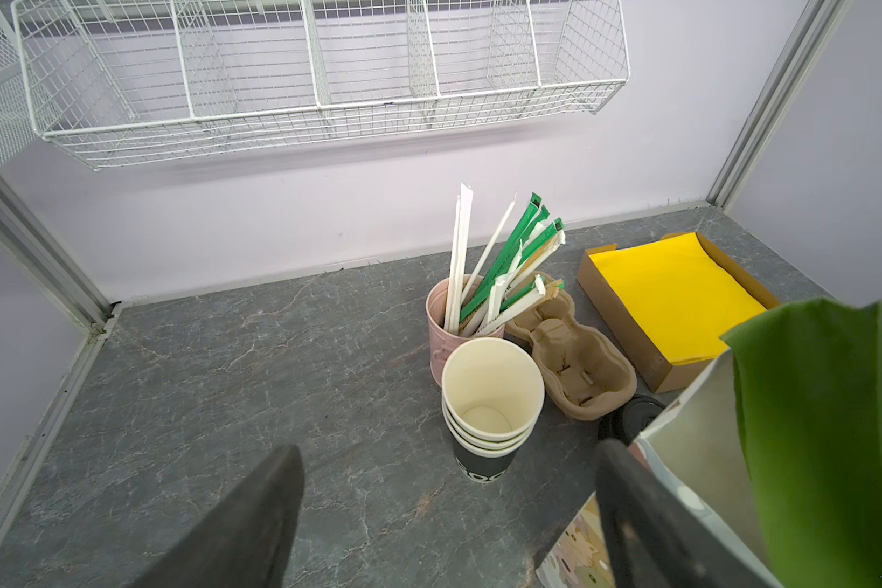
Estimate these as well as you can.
### What lateral correction lines the TCP up with the brown moulded-pulp cup carrier seen at (573, 355)?
right by 17.4 centimeters

### From the tips of the fingers, how far forward along the approach axis is the takeout coffee seen at (633, 416)?
21.6 centimeters

### Is the gripper more to the left than the takeout coffee seen at (633, 416) is?
yes

### How much farther forward along the gripper's pointing direction is the brown moulded-pulp cup carrier seen at (573, 355) than the fingertips?
30.5 centimeters

